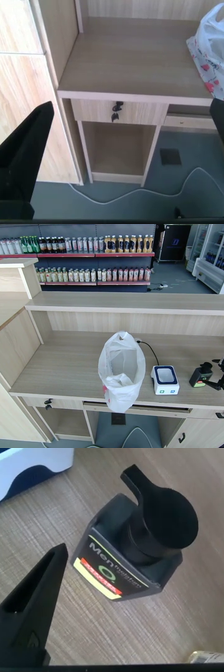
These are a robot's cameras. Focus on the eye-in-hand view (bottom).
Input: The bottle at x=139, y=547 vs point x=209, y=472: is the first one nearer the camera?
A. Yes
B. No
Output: A
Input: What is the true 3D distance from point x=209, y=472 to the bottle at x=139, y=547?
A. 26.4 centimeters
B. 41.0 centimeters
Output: A
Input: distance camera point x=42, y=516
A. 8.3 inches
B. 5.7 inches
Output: A
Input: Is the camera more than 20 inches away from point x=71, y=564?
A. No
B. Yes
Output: A
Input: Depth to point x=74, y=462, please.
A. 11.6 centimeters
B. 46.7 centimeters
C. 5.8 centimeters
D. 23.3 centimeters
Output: D
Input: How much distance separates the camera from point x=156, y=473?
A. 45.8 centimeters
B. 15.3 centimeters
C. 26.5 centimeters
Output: C
